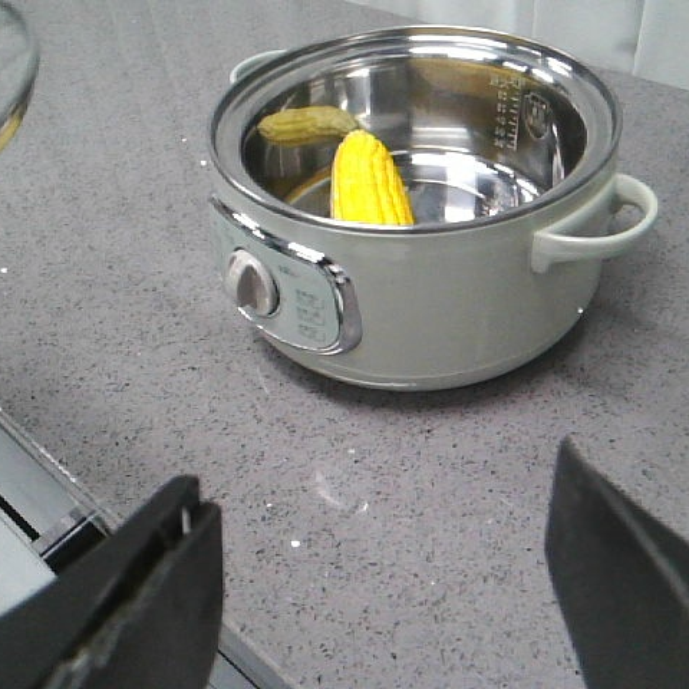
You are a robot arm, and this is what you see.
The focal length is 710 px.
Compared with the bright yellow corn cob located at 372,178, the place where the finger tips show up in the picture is lower.
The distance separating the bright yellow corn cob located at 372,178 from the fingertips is 13.8 inches.
